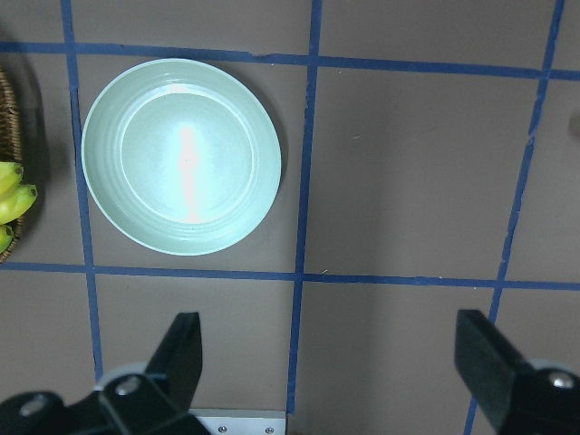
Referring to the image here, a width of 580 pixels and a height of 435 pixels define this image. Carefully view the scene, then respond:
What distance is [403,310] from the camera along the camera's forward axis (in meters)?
0.511

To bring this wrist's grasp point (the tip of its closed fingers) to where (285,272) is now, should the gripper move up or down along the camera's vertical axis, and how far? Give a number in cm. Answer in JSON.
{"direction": "down", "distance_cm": 2.6}

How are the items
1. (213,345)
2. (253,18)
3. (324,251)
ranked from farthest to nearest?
1. (213,345)
2. (324,251)
3. (253,18)

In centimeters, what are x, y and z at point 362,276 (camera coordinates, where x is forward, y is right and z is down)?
(49.6, 7.6, 7.1)

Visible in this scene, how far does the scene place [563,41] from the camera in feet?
1.399

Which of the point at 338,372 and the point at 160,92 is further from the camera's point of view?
the point at 338,372

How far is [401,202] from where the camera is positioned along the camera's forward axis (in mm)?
471

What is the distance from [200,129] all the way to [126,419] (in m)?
0.378

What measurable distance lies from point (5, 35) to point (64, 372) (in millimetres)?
387

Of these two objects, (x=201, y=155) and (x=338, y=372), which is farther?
(x=338, y=372)

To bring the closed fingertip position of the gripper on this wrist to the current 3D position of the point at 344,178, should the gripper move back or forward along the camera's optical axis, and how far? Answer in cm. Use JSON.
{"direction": "forward", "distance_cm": 30.2}

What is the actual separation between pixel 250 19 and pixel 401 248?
29.2 centimetres

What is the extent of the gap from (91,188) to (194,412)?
31.0cm

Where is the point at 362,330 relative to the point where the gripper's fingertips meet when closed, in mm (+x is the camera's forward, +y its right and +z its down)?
(358, 67, 101)

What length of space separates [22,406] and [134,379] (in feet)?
0.076

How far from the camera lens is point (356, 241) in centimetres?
48.3

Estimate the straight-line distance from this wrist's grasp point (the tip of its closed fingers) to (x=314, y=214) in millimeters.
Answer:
316

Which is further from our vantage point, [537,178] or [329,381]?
[329,381]

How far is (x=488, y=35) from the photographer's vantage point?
0.423 m

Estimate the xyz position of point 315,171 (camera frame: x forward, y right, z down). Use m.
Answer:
(0.458, 0.020, -0.048)

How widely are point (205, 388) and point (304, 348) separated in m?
0.138

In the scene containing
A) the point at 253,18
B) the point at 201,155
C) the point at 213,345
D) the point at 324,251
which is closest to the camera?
the point at 253,18

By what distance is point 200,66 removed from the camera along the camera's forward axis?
400mm

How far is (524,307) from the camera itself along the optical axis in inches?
20.30

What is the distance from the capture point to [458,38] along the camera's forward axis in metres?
0.422

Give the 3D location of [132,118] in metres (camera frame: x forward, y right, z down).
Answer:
(0.426, -0.166, -0.099)

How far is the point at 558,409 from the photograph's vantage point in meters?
0.089
